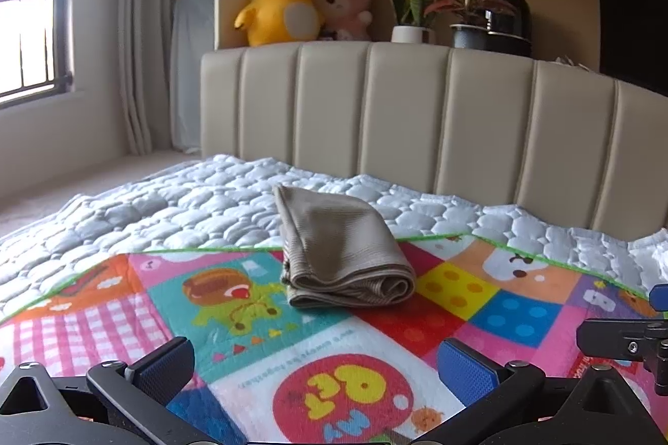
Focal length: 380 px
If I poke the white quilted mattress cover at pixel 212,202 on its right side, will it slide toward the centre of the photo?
no
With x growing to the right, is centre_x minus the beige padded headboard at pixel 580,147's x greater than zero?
no
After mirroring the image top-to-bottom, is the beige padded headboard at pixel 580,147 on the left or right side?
right
